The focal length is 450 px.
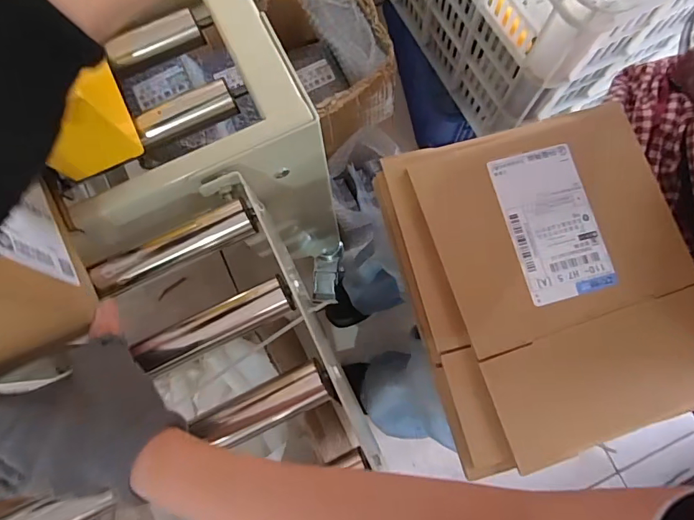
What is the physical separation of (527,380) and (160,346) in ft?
0.917

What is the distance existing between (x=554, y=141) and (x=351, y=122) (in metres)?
0.332

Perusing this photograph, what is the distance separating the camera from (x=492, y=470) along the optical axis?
1.138ft

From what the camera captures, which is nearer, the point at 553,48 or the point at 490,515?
the point at 490,515

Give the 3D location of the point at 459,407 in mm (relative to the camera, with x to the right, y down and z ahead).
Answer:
(89, 117, 351)

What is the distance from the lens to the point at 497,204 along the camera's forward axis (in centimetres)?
37.5

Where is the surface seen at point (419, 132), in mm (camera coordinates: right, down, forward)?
(150, -261, 913)

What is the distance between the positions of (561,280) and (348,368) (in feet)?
1.724

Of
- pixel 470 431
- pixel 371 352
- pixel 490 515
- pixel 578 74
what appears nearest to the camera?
pixel 490 515

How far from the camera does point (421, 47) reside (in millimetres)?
830

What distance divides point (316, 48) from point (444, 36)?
21.0 centimetres

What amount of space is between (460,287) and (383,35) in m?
0.416

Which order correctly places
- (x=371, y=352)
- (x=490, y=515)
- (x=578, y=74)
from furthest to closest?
(x=371, y=352), (x=578, y=74), (x=490, y=515)

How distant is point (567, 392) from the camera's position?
349 mm

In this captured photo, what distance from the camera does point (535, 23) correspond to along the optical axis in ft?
1.689

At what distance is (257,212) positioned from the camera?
35.3 centimetres

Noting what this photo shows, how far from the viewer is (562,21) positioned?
0.475 metres

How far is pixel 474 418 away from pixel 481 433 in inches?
0.50

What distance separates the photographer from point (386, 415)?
0.655 metres

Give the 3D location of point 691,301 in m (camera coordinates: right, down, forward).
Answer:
(0.288, 0.035, 0.364)

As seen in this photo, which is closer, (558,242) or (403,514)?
(403,514)

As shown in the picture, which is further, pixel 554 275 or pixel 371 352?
pixel 371 352

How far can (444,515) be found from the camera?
0.208m
